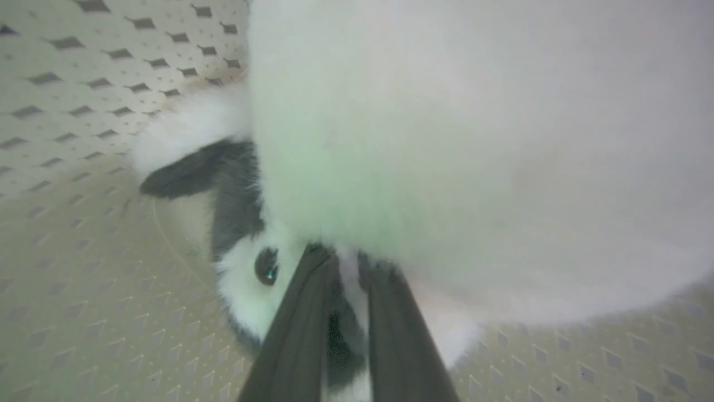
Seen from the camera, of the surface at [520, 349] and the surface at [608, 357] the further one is the surface at [520, 349].
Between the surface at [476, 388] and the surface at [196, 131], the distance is 19.9 centimetres.
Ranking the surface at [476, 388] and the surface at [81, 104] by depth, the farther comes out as the surface at [476, 388].
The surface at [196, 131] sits 15.0 centimetres from the camera.
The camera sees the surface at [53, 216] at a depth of 12.4 centimetres.
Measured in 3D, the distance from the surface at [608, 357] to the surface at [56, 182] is 25.4 centimetres.
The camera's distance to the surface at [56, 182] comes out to 12.0 centimetres.
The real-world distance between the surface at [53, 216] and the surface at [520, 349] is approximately 23.5 centimetres.
